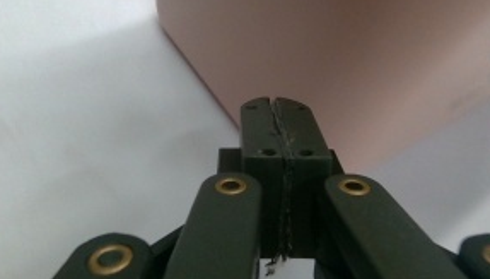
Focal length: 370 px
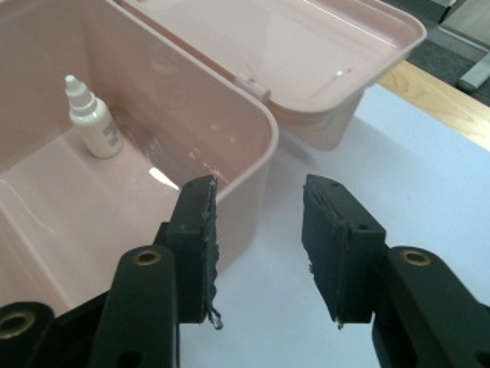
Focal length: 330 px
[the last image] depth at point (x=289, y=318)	23.8 cm
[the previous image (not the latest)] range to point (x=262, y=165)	8.5 cm
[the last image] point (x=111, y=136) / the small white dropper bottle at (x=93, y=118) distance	2.5 cm
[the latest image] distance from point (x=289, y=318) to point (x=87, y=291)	15.0 cm
